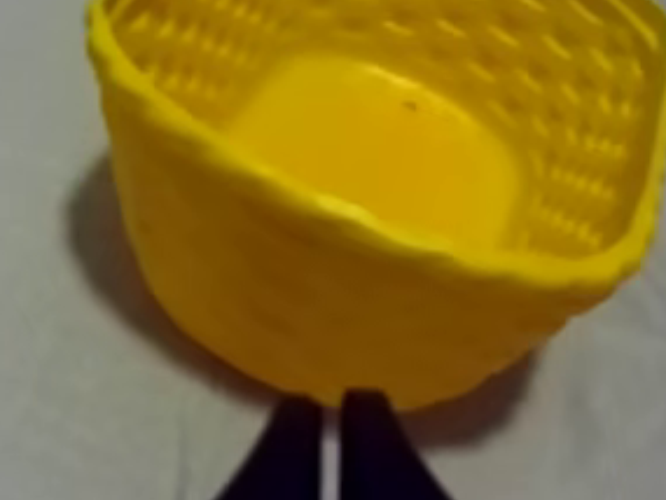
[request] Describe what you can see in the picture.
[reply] A yellow woven-textured basket with nothing much in it sits on a pale, greyish surface, with the tips of two dark gripper fingers in front of it.
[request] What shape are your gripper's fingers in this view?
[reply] They taper to narrow, blunt tips.
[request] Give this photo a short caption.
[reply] Empty yellow basket on pale surface
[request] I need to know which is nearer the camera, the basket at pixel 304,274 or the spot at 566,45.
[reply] basket at pixel 304,274
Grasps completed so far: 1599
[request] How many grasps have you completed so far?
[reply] 1599 grasps
